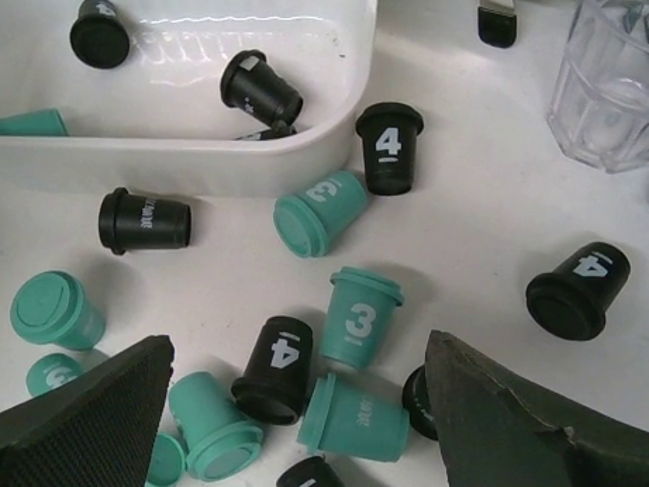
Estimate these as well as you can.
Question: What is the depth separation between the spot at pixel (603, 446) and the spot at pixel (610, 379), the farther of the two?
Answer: Approx. 7.2 inches.

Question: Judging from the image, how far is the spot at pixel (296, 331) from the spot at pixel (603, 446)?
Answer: Approx. 7.5 inches.

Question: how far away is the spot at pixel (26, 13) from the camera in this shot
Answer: Approx. 14.6 inches.

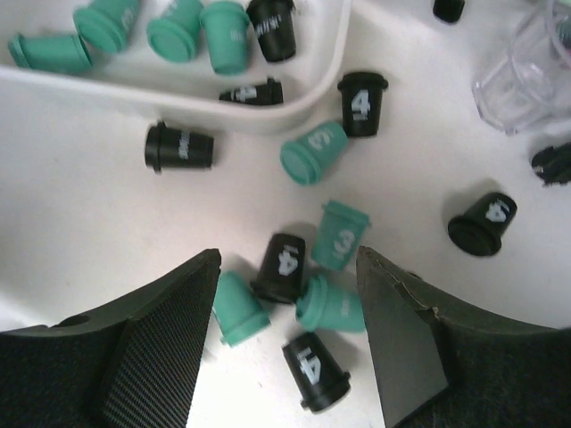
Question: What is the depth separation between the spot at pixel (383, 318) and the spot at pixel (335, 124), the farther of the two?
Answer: Approx. 5.4 inches.

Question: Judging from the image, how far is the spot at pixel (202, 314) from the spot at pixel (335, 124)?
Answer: Approx. 6.7 inches.

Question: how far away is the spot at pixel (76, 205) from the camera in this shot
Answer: Approx. 10.0 inches.

